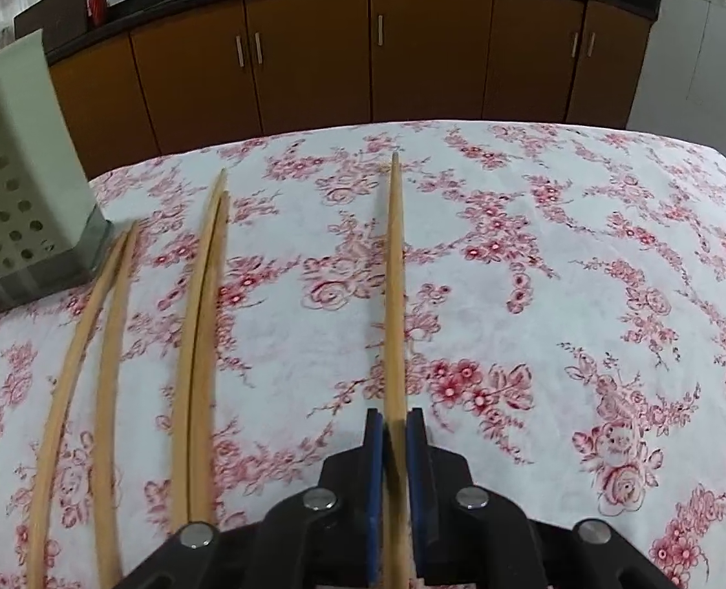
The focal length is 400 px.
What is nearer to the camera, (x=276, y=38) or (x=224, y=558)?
(x=224, y=558)

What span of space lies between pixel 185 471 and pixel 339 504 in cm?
7.4

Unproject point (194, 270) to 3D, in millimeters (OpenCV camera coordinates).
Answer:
(-84, -13, 186)

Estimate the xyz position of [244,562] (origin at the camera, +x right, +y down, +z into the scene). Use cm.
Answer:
(-2.4, 5.0, 6.0)

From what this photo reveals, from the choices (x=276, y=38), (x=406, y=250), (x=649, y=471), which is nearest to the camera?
(x=649, y=471)

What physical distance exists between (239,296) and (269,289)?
0.047 ft

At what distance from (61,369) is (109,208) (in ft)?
0.46

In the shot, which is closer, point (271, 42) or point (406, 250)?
point (406, 250)

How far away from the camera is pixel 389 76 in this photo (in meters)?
1.18

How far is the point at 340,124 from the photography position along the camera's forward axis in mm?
1285

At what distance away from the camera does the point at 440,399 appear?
0.13 m

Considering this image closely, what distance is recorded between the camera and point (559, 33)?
1.08m

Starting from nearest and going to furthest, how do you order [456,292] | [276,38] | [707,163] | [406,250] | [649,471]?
1. [649,471]
2. [456,292]
3. [406,250]
4. [707,163]
5. [276,38]

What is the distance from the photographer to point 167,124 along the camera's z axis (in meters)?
1.14

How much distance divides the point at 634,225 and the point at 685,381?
119mm

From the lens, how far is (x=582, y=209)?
0.21 meters

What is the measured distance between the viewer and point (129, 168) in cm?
27.6

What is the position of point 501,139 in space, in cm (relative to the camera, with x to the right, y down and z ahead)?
(10.6, -12.4, 28.3)

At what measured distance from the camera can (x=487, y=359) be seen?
145 mm

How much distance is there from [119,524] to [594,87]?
70.30 inches

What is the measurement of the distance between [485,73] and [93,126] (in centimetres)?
137.2

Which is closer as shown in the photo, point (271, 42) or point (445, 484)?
point (445, 484)

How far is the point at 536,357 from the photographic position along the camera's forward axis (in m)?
0.14
